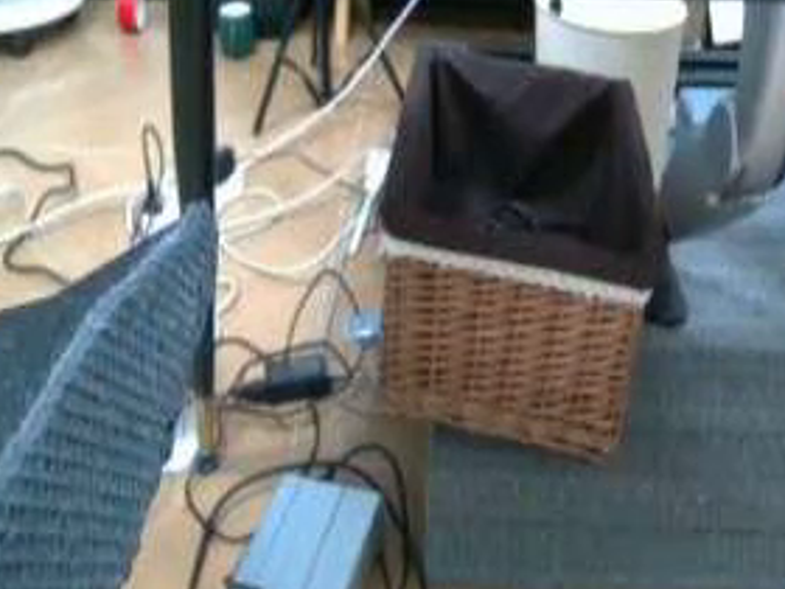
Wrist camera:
1. What's the end-to-end length of the wicker basket near 508,351?
~27.9 centimetres
2. Estimate depth: the wicker basket near 508,351.
~102.6 centimetres
